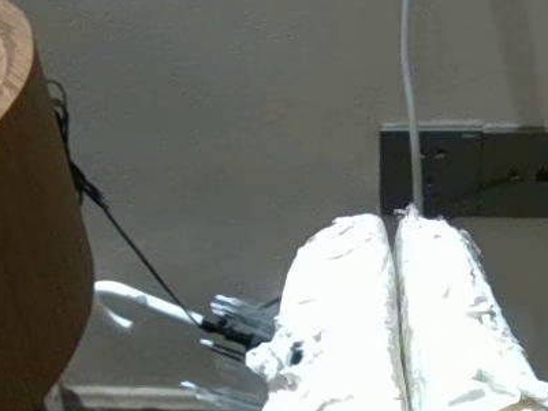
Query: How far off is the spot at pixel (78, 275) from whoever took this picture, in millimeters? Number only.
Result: 525
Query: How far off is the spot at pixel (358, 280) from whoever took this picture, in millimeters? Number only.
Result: 99
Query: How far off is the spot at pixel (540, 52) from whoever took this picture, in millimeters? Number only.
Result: 717
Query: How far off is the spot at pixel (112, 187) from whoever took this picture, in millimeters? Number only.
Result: 836
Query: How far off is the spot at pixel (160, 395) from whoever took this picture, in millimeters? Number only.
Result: 1002
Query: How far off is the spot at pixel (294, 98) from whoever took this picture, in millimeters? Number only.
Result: 764
